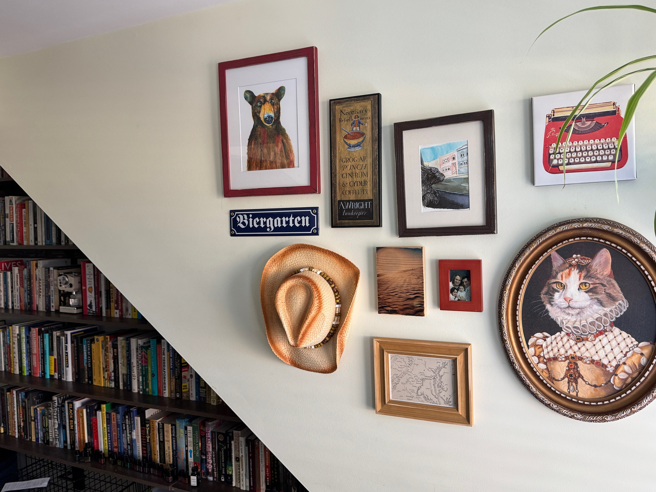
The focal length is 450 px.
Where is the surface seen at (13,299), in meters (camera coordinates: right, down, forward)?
(-1.71, 0.29, 2.47)

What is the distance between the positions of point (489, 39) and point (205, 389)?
1739 mm

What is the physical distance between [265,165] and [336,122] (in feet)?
0.98

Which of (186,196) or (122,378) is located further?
(122,378)

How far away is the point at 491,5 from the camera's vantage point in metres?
1.32

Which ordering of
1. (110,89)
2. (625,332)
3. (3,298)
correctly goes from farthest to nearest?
(3,298), (110,89), (625,332)

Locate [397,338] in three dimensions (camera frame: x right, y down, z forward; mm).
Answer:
(231, 306, 1496)

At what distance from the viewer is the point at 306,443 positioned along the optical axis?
1653 millimetres

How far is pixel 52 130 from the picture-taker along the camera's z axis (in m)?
1.99

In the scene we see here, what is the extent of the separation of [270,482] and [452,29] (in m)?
1.81

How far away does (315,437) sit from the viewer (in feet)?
5.38

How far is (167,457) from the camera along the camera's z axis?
205 cm

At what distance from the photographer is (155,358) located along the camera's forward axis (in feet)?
6.80

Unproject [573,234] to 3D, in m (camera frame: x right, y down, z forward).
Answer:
(0.68, -0.03, 1.25)

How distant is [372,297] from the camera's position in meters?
1.53

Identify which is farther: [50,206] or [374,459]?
[50,206]

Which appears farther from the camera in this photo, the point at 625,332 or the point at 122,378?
the point at 122,378

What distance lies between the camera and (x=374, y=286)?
152cm

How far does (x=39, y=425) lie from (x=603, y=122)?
9.13ft

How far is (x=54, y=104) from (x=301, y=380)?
1.59 metres

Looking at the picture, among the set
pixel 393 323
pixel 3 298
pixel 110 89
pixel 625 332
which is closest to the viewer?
pixel 625 332

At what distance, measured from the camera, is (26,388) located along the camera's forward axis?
2.43m

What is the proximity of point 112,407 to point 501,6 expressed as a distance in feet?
7.58
